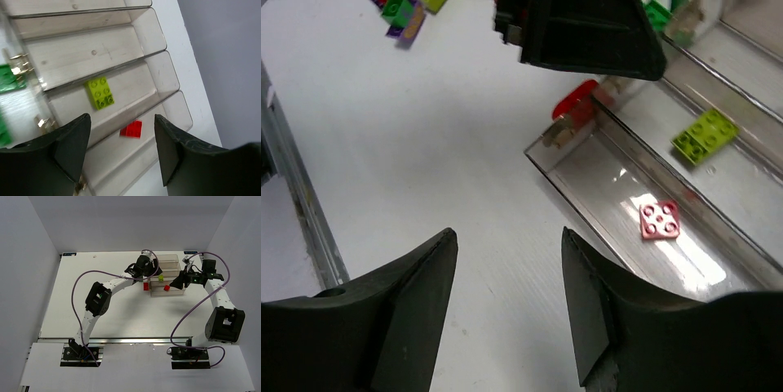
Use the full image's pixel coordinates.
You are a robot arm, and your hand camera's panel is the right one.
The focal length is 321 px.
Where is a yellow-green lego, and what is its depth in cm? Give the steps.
Pixel: (706, 135)
Edges: (684, 156), (726, 118)
Span in pixels = √((726 - 684)² + (156 - 118)²) = 57 px
True span ≈ 4.9 cm
Depth = focal length × true span / span in pixels = 321 × 4.9 / 57 = 27.6 cm
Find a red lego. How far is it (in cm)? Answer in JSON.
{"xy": [660, 219], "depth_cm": 29.0}
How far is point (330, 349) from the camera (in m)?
0.056
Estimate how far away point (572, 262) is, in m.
0.119
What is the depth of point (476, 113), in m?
0.400
